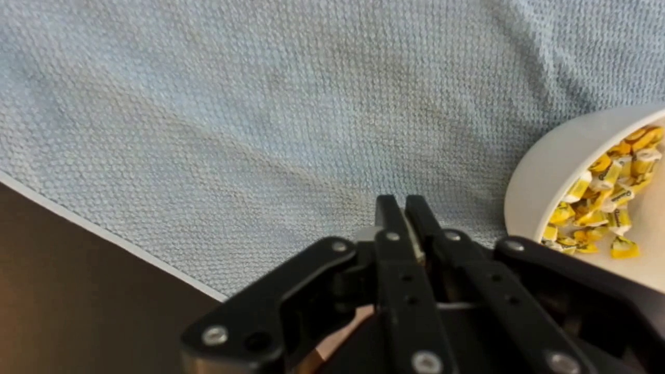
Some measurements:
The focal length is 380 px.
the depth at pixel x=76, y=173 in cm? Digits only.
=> 23.1
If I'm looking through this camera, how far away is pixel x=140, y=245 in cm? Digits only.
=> 25.5
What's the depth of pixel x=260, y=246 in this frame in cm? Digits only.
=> 27.2
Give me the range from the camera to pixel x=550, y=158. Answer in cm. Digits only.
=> 24.6
